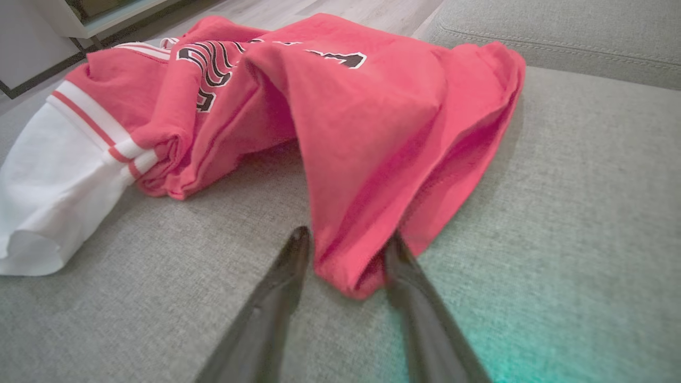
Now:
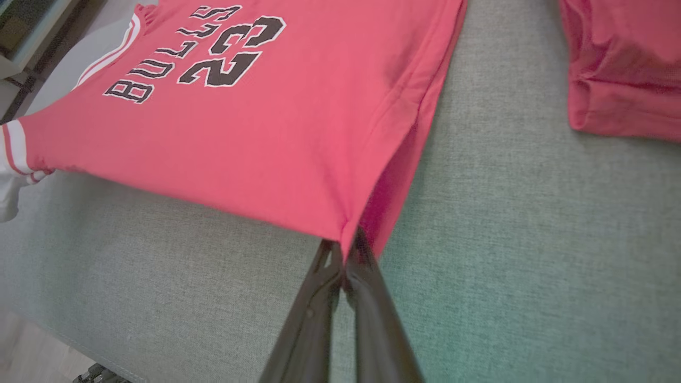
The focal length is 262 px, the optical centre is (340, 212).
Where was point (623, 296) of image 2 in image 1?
out of view
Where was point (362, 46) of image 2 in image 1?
out of view
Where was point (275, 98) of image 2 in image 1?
out of view
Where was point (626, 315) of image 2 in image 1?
out of view
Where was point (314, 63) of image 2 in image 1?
out of view
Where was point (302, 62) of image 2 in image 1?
out of view
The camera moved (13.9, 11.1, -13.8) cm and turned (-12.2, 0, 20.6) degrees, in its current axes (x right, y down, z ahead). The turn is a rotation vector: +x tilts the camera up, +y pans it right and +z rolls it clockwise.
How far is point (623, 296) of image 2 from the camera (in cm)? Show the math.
Match in image 1: out of view, so can't triangulate
Depth by eye ≈ 11.0 cm
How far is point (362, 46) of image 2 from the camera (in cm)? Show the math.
Match in image 1: out of view, so can't triangulate
Depth by eye ≈ 17.8 cm
